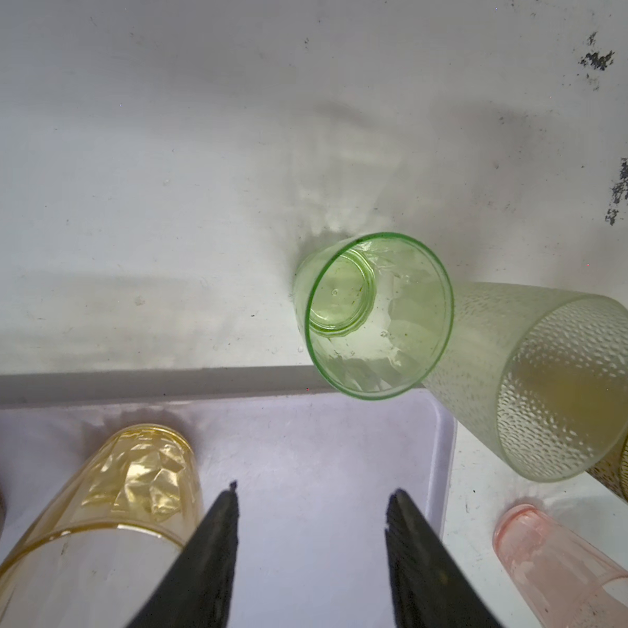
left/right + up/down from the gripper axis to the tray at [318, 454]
7 mm to the right; 111 mm down
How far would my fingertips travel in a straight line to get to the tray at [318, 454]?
around 162 mm
